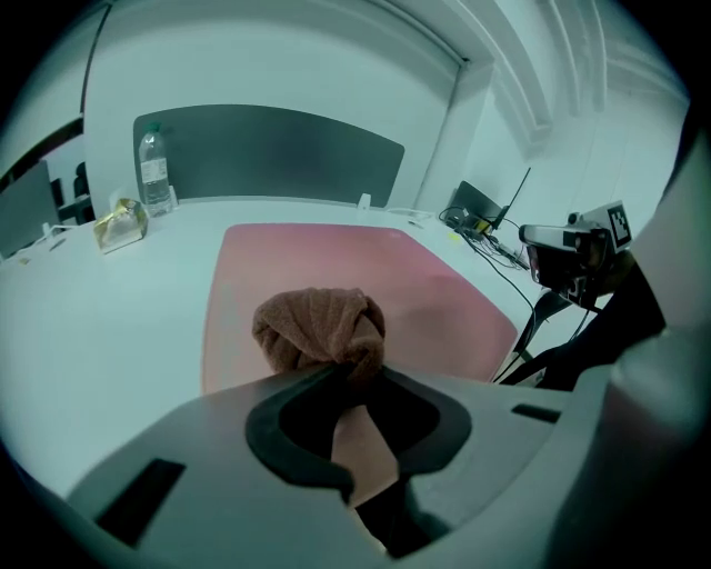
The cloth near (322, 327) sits 10.5cm from the camera.
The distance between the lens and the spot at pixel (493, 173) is 83.7cm.
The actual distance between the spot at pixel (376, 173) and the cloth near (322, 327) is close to 57.4cm.
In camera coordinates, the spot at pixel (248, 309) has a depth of 15.2cm.
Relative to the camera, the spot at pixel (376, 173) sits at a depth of 50.6cm.
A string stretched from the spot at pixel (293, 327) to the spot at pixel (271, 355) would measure 2.9cm.
